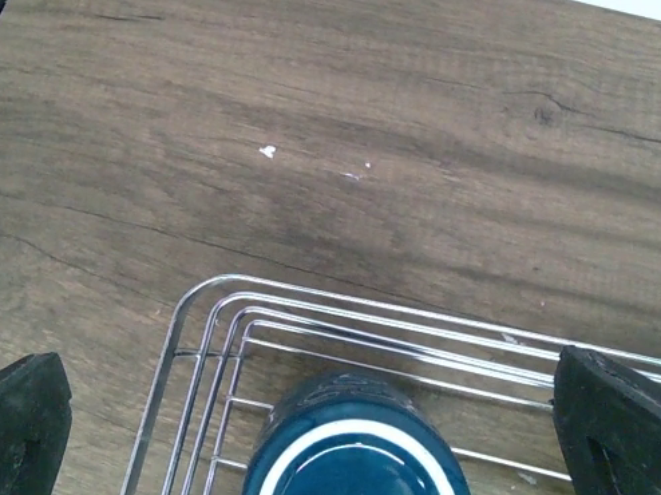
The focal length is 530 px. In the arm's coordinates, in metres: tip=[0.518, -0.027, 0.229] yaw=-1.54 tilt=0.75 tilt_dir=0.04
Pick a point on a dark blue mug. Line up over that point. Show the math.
Dark blue mug: at (345, 442)
Where the gripper would land: (316, 370)
Error right in the picture ≈ 0.010 m
Error up in the picture ≈ -0.022 m
Picture right, in the arm's axes = (cos(yaw), sin(yaw)) = (cos(-1.54), sin(-1.54)) = (0.031, -1.000)
Picture up, in the arm's axes = (-sin(yaw), cos(yaw)) = (1.000, 0.031)
Move = error right × picture right + error up × picture up = 0.010 × (0.031, -1.000) + (-0.022) × (1.000, 0.031) = (-0.022, -0.011) m
Target = tip + move = (0.518, -0.027) + (-0.022, -0.011) = (0.496, -0.038) m
Length of the move = √((-0.022)² + (-0.011)²) = 0.025 m
Lined up already (within 0.02 m)? 0.025 ≥ 0.02, so no
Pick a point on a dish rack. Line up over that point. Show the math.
Dish rack: at (246, 335)
Where the gripper would land: (316, 370)
Error right in the picture ≈ -0.039 m
Error up in the picture ≈ 0.020 m
Picture right, in the arm's axes = (cos(yaw), sin(yaw)) = (cos(-1.54), sin(-1.54)) = (0.031, -1.000)
Picture up, in the arm's axes = (-sin(yaw), cos(yaw)) = (1.000, 0.031)
Move = error right × picture right + error up × picture up = -0.039 × (0.031, -1.000) + 0.020 × (1.000, 0.031) = (0.019, 0.040) m
Target = tip + move = (0.518, -0.027) + (0.019, 0.040) = (0.537, 0.013) m
Length of the move = √(0.019² + 0.040²) = 0.044 m
Lined up already (within 0.02 m)? 0.044 ≥ 0.02, so no
